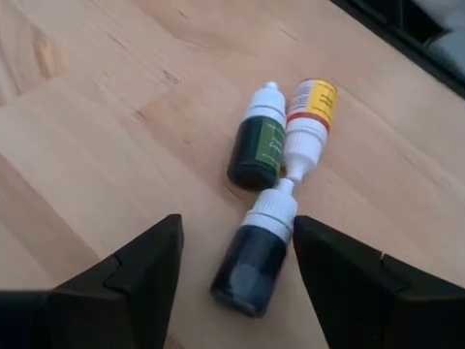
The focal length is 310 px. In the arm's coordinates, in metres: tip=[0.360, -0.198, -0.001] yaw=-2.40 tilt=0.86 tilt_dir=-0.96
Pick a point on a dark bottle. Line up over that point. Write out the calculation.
Dark bottle: at (253, 252)
Going straight down, the gripper lands at: (239, 232)
Offset right in the image ≈ 0.002 m
Offset up in the image ≈ -0.008 m
Image right, in the arm's axes = (cos(yaw), sin(yaw)) = (cos(-2.40), sin(-2.40)) = (-0.737, -0.675)
Image up, in the arm's axes = (-sin(yaw), cos(yaw)) = (0.675, -0.737)
Move = offset right × image right + offset up × image up = 0.002 × (-0.737, -0.675) + (-0.008) × (0.675, -0.737) = (-0.007, 0.005) m
Target = tip + move = (0.360, -0.198) + (-0.007, 0.005) = (0.353, -0.193) m
Distance to move = √((-0.007)² + 0.005²) = 0.009 m
Already lined up (within 0.02 m)? 0.009 < 0.02, so yes
